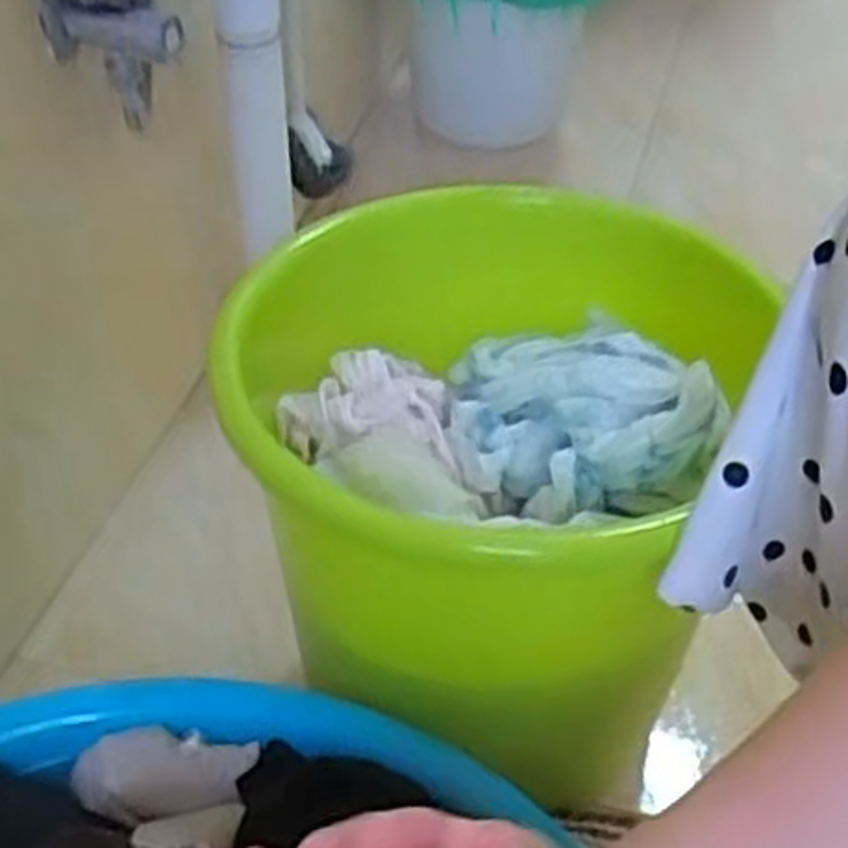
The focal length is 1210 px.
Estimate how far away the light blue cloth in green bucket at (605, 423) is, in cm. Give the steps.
Endpoints: (447, 421), (729, 421)
Real span ≈ 16.3 cm
Span in the image = 729 − 447 = 282 px
Depth = focal length × real span ÷ span in the image = 1210 × 16.3 ÷ 282 = 69.9 cm
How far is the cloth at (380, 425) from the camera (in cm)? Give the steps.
Endpoints: (275, 421), (484, 504)
Real span ≈ 13.1 cm
Span in the image = √((484 − 275)² + (504 − 421)²) = 225 px
Depth = focal length × real span ÷ span in the image = 1210 × 13.1 ÷ 225 = 70.4 cm
